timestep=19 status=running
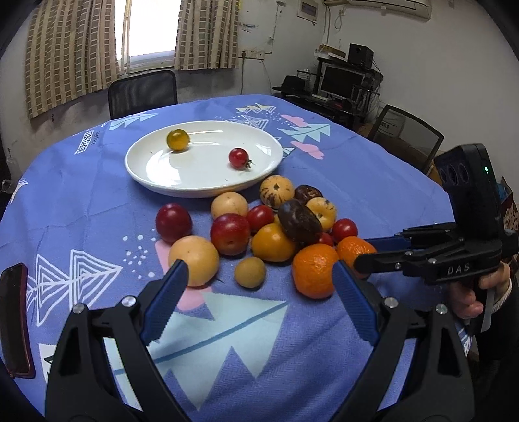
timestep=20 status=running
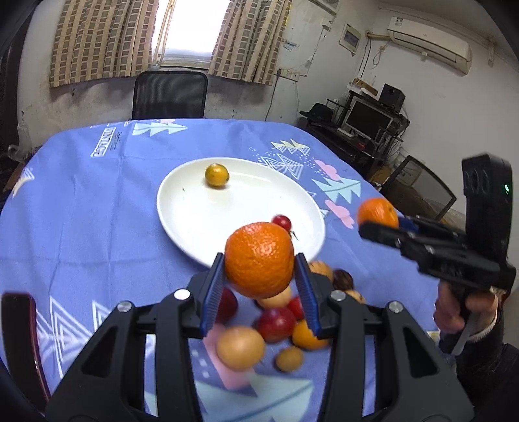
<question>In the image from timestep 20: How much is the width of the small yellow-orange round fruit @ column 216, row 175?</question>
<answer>41 mm</answer>
